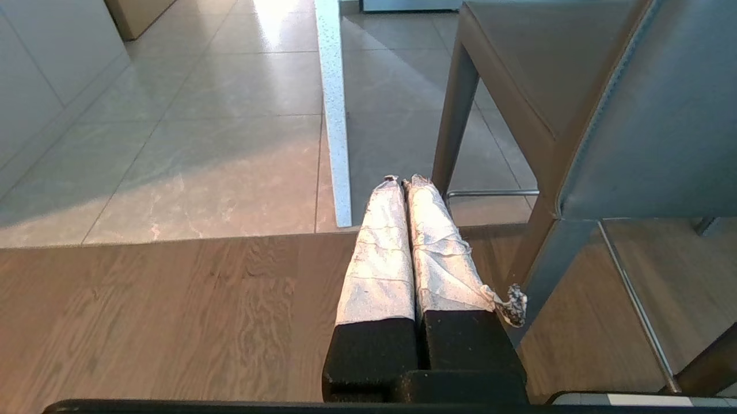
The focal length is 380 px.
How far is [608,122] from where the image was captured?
24.7 cm

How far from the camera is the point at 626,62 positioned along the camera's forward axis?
0.22 metres

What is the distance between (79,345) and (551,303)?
1063mm

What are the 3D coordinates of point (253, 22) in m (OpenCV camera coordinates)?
(-0.708, -1.121, 2.217)

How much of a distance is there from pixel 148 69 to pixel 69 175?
0.79m

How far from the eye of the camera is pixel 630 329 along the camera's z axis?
0.83m

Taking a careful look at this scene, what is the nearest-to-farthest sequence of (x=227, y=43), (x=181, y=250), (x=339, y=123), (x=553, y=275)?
(x=553, y=275) < (x=339, y=123) < (x=181, y=250) < (x=227, y=43)

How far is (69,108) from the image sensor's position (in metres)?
1.39

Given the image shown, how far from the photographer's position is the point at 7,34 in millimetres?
1168

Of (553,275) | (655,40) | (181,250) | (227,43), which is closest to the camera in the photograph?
(655,40)

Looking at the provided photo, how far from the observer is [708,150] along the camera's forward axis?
25.8 cm

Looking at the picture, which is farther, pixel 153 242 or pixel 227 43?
pixel 227 43

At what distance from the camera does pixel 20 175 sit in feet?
3.86

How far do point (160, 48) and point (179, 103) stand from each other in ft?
2.19

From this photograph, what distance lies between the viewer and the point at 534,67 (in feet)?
1.40

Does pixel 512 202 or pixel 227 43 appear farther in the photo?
pixel 227 43

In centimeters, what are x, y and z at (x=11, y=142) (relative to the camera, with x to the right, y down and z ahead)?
(-113.0, -21.0, 115.2)

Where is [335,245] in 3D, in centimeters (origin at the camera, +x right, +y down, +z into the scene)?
(-9.7, 9.4, 99.5)

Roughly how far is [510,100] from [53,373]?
3.248 ft

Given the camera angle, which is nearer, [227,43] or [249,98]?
[249,98]

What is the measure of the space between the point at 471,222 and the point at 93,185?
3.830 ft

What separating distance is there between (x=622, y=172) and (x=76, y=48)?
74.16 inches

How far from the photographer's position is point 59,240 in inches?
39.43
